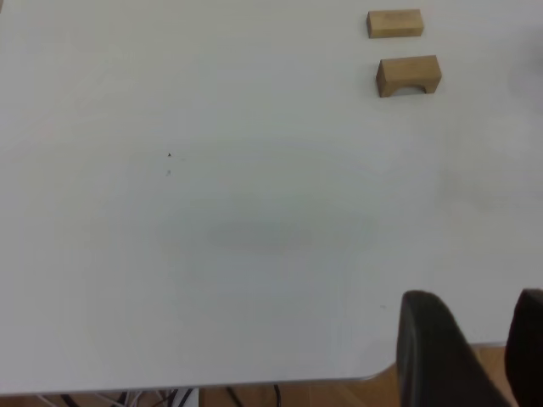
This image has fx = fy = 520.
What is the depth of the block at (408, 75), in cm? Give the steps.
Actual size ≈ 6.6 cm
Edge pixels: (376, 79), (440, 73)
Size in the image = sqrt((440 - 376)^2 + (79 - 73)^2) = 64 px
Depth = focal length * actual size / size in the image = 520 * 6.6 / 64 = 53.6 cm
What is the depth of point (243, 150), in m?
0.54
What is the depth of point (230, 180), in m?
0.53
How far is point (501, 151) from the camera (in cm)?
54.0
